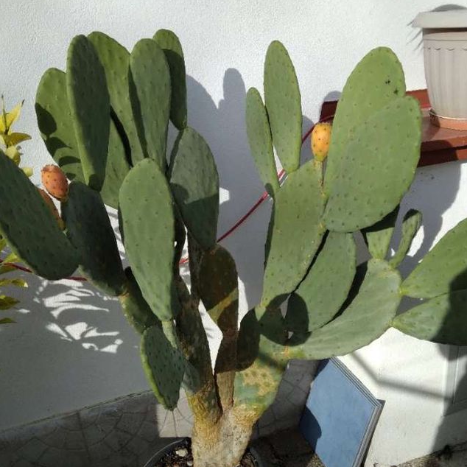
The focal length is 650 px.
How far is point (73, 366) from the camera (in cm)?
177.2
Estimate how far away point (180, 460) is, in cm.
170.0
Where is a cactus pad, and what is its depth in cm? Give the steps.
Position in the image: (149, 233)
Edge pixels: (141, 161), (161, 320)
Apparent size = √((161 − 141)² + (320 − 161)²) = 160 px
Physical size ≈ 28.5 cm
Depth = focal length × physical size ÷ apparent size = 650 × 28.5 ÷ 160 = 115.8 cm
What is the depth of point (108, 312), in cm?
174.6
